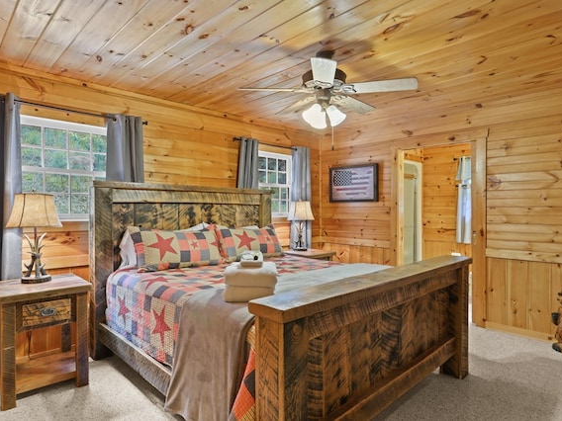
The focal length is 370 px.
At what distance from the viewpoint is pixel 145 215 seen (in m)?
3.34

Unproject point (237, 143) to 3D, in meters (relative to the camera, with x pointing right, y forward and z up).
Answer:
(-0.53, 4.46, 0.82)

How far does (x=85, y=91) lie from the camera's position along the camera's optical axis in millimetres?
3247

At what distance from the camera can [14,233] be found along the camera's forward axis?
8.90ft

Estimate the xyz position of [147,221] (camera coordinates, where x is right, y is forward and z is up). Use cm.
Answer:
(-124, 335, -11)

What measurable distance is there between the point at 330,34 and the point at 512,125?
2445 mm

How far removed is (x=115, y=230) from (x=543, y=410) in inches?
131

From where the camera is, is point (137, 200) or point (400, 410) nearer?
point (400, 410)

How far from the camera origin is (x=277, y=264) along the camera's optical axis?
332 cm

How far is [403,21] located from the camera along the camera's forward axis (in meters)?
2.26

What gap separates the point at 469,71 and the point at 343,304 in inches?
99.5

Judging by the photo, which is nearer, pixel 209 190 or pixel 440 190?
pixel 209 190

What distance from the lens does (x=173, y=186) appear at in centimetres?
354

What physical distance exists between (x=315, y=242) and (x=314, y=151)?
134cm

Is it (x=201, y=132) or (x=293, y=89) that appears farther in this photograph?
(x=201, y=132)

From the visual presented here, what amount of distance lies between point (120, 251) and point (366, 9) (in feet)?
8.51

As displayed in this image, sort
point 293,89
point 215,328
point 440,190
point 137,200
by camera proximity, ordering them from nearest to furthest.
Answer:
point 215,328, point 293,89, point 137,200, point 440,190

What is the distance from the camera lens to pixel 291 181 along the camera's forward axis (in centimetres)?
515

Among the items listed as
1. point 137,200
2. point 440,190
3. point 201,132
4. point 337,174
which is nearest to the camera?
point 137,200

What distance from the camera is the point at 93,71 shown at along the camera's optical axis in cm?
301

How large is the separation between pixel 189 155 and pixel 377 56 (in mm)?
2197

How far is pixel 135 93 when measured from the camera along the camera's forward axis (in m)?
3.55

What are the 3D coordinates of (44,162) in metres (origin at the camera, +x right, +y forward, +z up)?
(-2.05, 3.10, 0.42)
